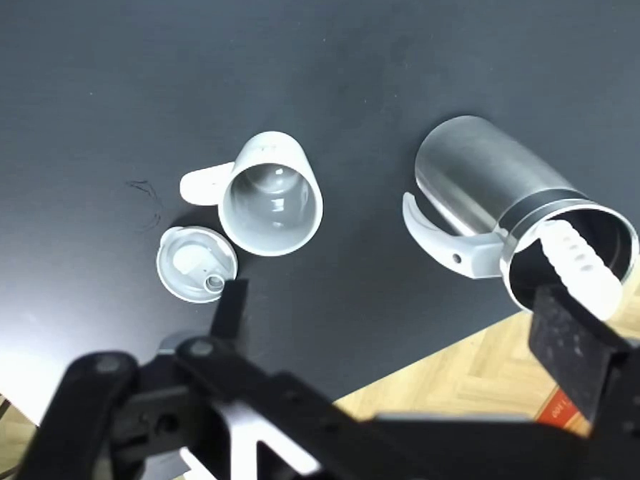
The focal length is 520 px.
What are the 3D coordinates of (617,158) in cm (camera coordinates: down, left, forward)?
(-8.6, -31.4, 57.3)

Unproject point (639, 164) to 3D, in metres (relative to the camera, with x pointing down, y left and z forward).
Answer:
(-0.081, -0.339, 0.577)

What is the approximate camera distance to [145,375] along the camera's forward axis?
111 millimetres

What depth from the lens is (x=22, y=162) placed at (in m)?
0.522

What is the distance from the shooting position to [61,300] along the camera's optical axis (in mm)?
594

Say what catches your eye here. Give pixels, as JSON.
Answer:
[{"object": "clear lid", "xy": [195, 263]}]

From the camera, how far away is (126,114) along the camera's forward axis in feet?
1.669

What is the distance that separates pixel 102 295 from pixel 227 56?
0.306 meters

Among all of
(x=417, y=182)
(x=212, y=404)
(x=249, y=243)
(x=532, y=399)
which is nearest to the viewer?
(x=212, y=404)

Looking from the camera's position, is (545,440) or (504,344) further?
(504,344)

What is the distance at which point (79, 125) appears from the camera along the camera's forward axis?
20.07 inches

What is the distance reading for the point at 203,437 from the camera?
0.380 ft

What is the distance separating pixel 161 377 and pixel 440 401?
1737 mm

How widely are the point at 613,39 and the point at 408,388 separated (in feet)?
4.413

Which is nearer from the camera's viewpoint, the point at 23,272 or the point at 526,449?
the point at 526,449

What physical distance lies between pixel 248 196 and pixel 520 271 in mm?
268

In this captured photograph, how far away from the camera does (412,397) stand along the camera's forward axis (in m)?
1.703

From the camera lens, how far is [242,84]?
50.6 centimetres
